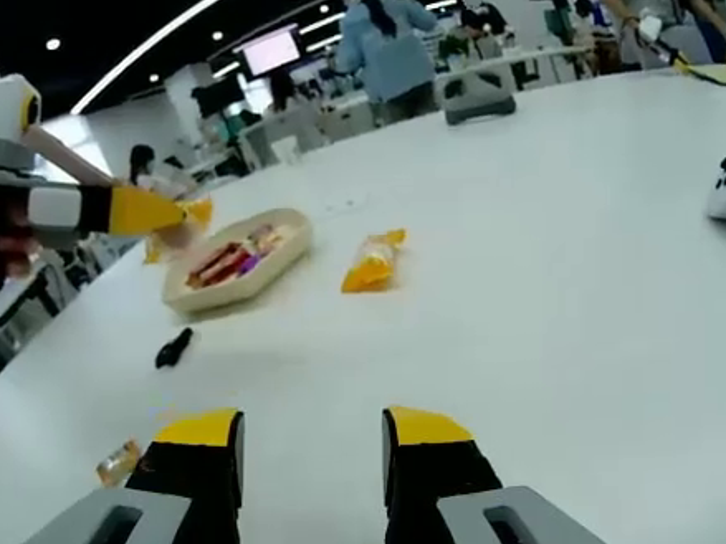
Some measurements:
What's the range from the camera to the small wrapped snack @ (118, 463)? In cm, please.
Around 17 cm.
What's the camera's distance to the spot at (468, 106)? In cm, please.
67 cm, roughly.
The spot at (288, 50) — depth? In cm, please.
The depth is 249 cm.
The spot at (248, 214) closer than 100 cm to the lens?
yes
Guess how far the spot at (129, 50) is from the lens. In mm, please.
That's 3035 mm.
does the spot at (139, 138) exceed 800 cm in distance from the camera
no
